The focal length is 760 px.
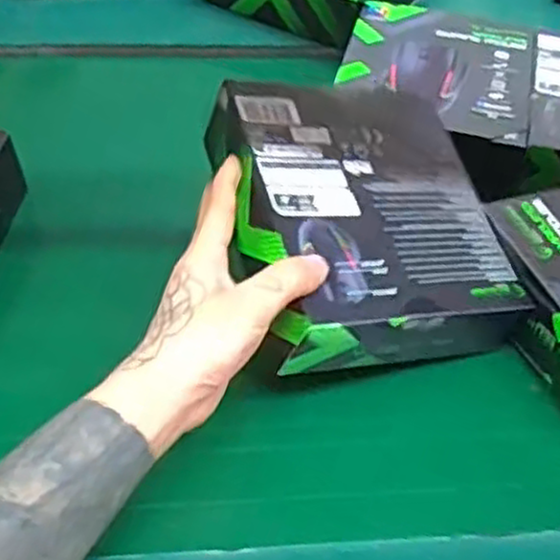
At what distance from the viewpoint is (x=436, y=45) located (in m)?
0.66

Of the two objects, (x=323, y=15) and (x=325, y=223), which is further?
(x=323, y=15)

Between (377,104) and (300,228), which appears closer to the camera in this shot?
(300,228)

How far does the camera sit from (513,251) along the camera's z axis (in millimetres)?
473

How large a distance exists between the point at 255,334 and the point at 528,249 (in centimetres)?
19.7

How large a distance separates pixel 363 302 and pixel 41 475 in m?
0.19

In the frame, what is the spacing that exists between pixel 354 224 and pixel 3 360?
30.7 cm

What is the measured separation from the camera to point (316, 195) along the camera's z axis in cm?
45.2

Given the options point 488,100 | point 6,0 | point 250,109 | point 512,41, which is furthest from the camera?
point 6,0

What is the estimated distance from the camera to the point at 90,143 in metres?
0.66

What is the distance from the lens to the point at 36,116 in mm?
674

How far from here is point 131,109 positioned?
0.68 meters

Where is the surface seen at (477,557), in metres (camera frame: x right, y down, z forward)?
(0.107, 0.151, 0.394)

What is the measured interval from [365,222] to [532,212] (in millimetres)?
121

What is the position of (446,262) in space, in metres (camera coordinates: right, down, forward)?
(0.102, -0.010, 0.456)

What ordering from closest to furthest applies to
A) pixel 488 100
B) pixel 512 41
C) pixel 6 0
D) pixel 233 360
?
pixel 233 360 → pixel 488 100 → pixel 512 41 → pixel 6 0

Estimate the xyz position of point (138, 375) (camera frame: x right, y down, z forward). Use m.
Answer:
(-0.069, 0.047, 0.372)

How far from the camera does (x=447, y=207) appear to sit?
48.4 cm

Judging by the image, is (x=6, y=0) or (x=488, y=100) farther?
(x=6, y=0)

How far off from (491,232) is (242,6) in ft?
1.36

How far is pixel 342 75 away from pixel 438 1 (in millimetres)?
243

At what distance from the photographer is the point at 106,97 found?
0.69 m

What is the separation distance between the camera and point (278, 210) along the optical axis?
1.427ft
